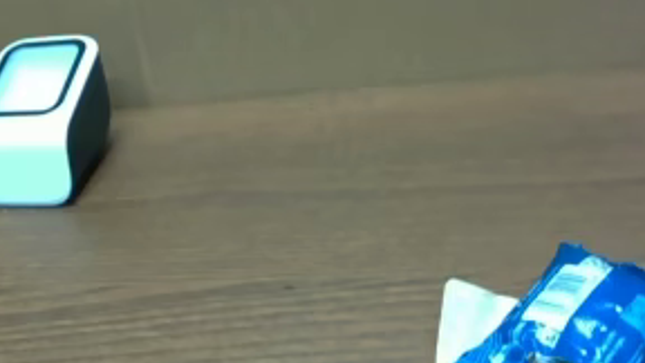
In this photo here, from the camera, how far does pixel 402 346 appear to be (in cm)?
36.8

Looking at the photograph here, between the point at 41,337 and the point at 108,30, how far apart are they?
1.064 feet

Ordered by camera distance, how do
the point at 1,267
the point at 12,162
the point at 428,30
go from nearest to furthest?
the point at 1,267
the point at 12,162
the point at 428,30

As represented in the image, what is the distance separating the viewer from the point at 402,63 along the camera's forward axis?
63.3 centimetres

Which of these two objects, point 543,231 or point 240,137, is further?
point 240,137

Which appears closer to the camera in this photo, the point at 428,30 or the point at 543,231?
the point at 543,231

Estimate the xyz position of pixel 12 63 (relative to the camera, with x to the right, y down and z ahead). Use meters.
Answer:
(-0.242, -0.092, 0.532)

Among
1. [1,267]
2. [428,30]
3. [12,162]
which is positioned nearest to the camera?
[1,267]

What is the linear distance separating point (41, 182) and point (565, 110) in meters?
0.38

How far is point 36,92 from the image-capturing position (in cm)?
50.3

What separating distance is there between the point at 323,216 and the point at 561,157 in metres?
0.16

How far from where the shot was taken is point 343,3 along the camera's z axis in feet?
1.99

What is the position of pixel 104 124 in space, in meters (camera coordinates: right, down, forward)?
(-0.174, -0.045, 0.562)

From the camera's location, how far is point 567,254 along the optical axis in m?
0.34

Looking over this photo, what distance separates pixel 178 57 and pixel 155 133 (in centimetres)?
8.0

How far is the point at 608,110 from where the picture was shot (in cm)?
56.2

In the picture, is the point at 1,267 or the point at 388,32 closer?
the point at 1,267

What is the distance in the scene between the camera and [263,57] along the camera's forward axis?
630 millimetres

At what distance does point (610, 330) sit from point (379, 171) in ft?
0.75

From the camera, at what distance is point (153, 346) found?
0.37 m

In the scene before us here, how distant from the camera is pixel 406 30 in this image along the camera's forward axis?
61.8cm

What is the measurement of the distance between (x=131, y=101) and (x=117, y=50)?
5.1cm

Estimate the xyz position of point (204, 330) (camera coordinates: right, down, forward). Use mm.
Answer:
(-62, 78, 381)
